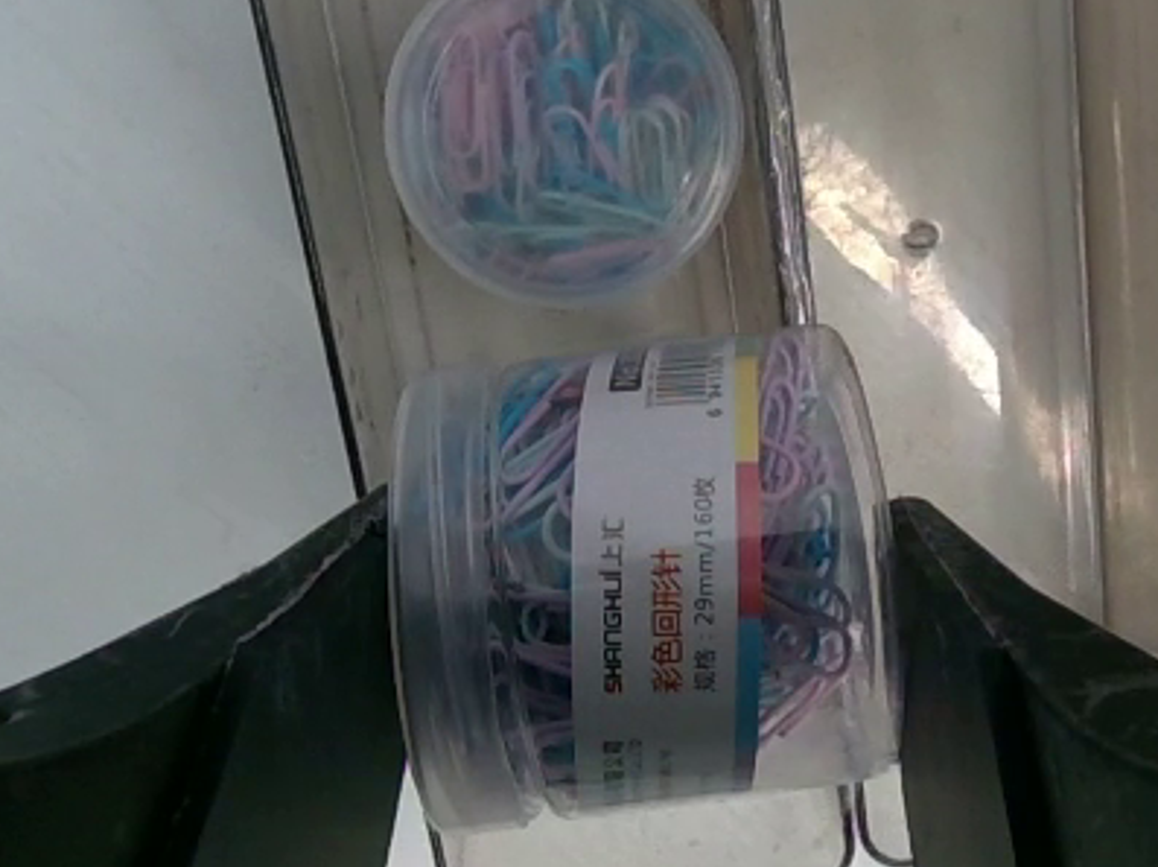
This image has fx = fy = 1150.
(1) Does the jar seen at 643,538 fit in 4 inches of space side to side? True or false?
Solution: true
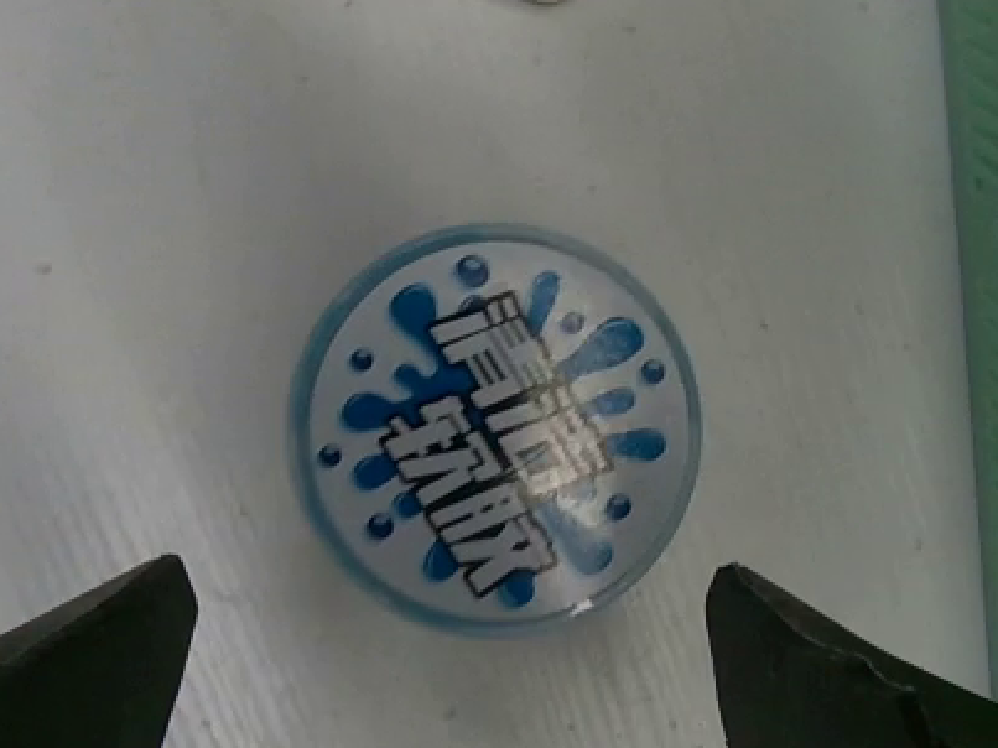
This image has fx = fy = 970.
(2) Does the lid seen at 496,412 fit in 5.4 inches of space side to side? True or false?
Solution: true
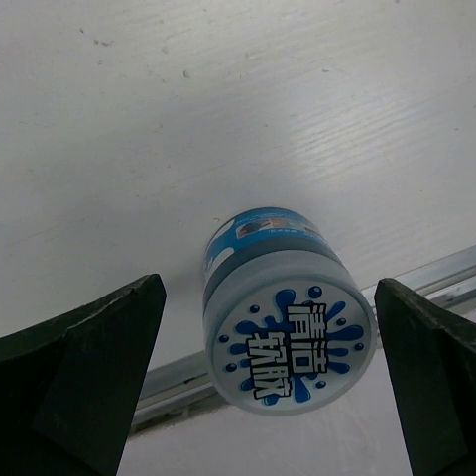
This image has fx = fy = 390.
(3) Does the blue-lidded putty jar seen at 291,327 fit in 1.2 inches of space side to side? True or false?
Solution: false
